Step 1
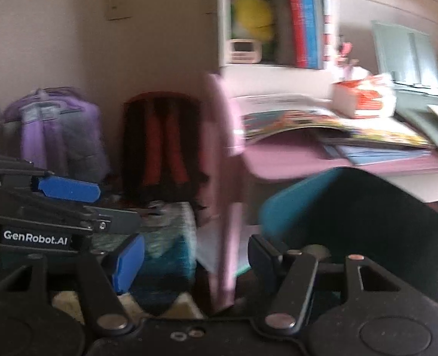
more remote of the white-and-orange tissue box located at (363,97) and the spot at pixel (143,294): the spot at pixel (143,294)
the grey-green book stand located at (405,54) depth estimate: 28.6in
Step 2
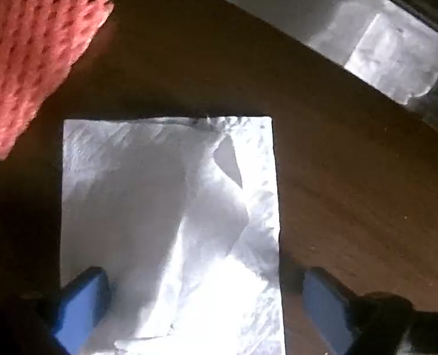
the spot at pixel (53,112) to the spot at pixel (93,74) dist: 0.9in
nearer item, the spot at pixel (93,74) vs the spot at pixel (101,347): the spot at pixel (101,347)
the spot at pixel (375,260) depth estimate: 6.2in
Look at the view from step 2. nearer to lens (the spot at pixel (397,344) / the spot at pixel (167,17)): the spot at pixel (397,344)
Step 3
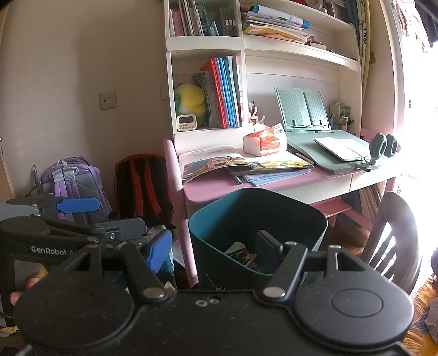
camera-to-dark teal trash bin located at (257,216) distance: 19.1in
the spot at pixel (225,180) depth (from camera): 21.2in
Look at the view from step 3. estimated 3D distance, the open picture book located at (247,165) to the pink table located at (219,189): 3.9in
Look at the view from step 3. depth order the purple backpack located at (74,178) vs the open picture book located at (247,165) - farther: the purple backpack
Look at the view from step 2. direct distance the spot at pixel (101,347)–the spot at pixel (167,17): 5.3in
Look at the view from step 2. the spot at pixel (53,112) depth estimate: 6.6in
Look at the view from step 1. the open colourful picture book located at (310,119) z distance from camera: 17.6in
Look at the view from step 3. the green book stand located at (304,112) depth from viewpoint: 35.7in
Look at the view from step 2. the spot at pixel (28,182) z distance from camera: 6.4in
